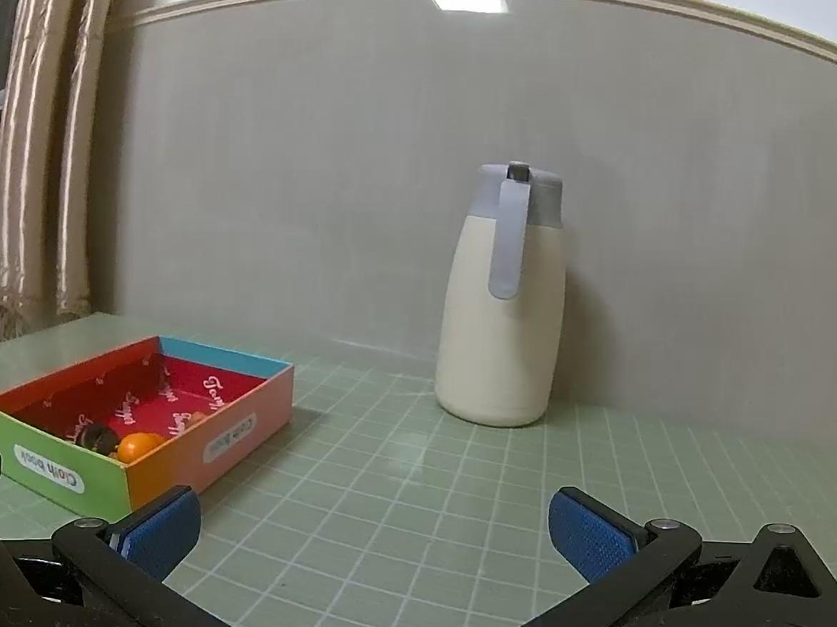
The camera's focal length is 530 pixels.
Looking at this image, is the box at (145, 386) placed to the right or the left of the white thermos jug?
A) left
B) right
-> A
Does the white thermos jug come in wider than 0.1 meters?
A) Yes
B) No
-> A
